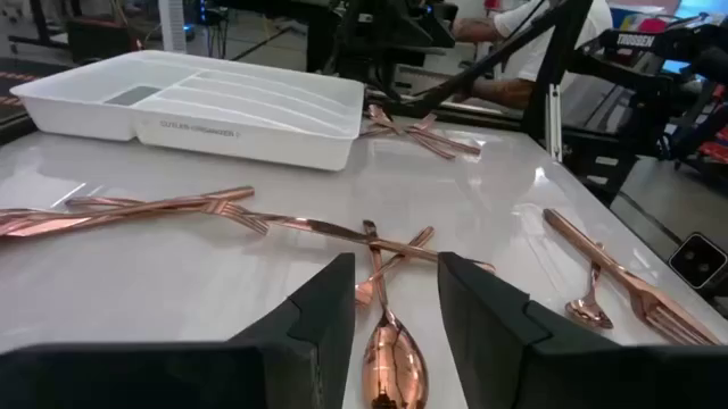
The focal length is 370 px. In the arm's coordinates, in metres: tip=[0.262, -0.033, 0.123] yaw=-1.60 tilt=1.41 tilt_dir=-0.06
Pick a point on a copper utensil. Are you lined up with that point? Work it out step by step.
Copper utensil: pixel (661, 312)
Spot straight below the gripper: below the image
Error right in the image: about 0.251 m
Error up in the image: about 0.131 m
Image right, in the arm's axes = (cos(yaw), sin(yaw)) = (cos(-1.60), sin(-1.60)) = (-0.029, -1.000)
Image up, in the arm's axes = (-sin(yaw), cos(yaw)) = (1.000, -0.029)
Move = error right * image right + error up * image up = 0.251 * (-0.029, -1.000) + 0.131 * (1.000, -0.029) = (0.124, -0.255) m
Goal = tip + move = (0.262, -0.033) + (0.124, -0.255) = (0.386, -0.288) m
Distance to move = sqrt(0.124^2 + (-0.255)^2) = 0.284 m
Lined up (within 0.02 m)? 0.284 >= 0.02, so no
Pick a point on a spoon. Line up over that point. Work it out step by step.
Spoon: pixel (585, 310)
Spot straight below the gripper: below the image
Error right in the image: about 0.179 m
Error up in the image: about 0.123 m
Image right, in the arm's axes = (cos(yaw), sin(yaw)) = (cos(-1.60), sin(-1.60)) = (-0.029, -1.000)
Image up, in the arm's axes = (-sin(yaw), cos(yaw)) = (1.000, -0.029)
Move = error right * image right + error up * image up = 0.179 * (-0.029, -1.000) + 0.123 * (1.000, -0.029) = (0.118, -0.183) m
Goal = tip + move = (0.262, -0.033) + (0.118, -0.183) = (0.380, -0.216) m
Distance to move = sqrt(0.118^2 + (-0.183)^2) = 0.218 m
Lined up already (within 0.02 m)? 0.218 >= 0.02, so no
